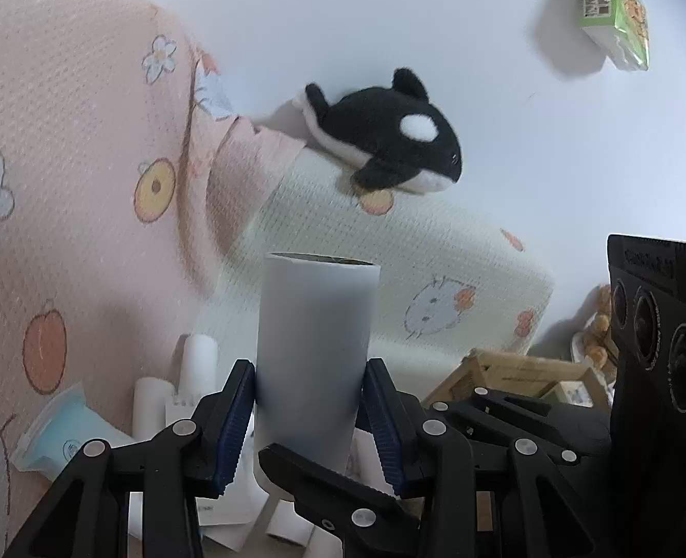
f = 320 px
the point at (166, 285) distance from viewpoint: 34.6 centimeters
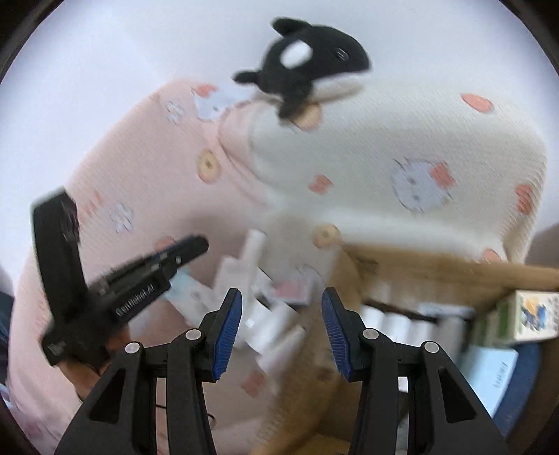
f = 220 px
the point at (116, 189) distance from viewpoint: 31.9 centimeters
